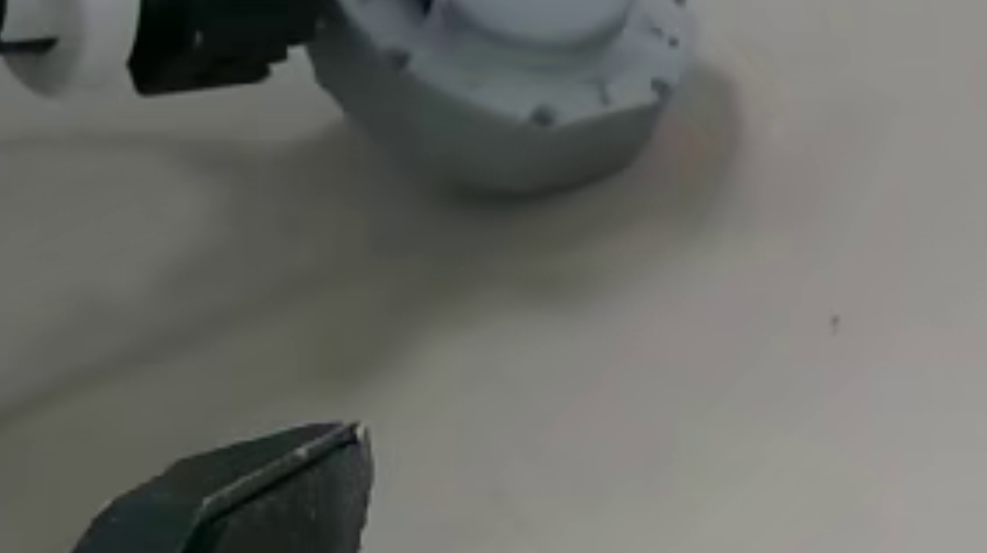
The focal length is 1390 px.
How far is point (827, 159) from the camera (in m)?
0.328
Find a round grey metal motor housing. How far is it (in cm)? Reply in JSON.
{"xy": [505, 36], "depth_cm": 28.9}
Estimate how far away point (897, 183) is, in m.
0.318
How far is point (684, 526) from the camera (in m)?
0.240
